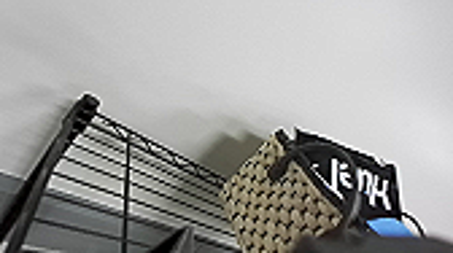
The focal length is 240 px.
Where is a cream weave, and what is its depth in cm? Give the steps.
Pixel: (279, 211)
Opposite edges: (238, 237), (306, 179)
Apparent size = √((306 − 238)² + (237 − 179)²) = 89 px
Physical size ≈ 14.4 cm
Depth = focal length × physical size ÷ apparent size = 240 × 14.4 ÷ 89 = 38.8 cm
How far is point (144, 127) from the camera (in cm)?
50.8
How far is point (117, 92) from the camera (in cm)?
45.7
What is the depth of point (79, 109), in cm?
37.6
